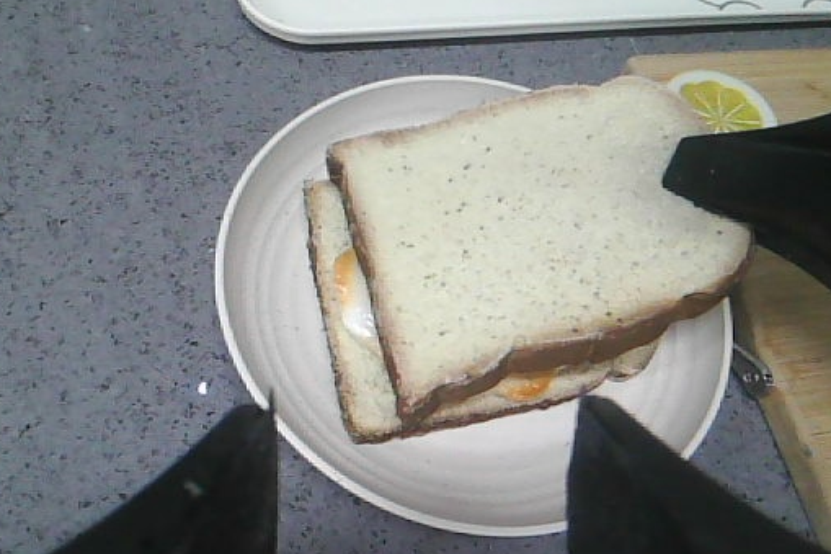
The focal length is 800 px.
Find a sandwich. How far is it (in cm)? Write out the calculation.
Position in the image: (508, 259)
Opposite edges: (321, 303), (698, 209)
Span in the image = √((698 - 321)² + (303 - 209)²) = 389 px
Physical span ≈ 14.1 cm
Distance = focal length · physical span / span in the image = 800 · 14.1 / 389 = 29.0 cm
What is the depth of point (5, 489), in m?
0.260
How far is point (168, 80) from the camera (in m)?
0.360
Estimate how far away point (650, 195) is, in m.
0.294
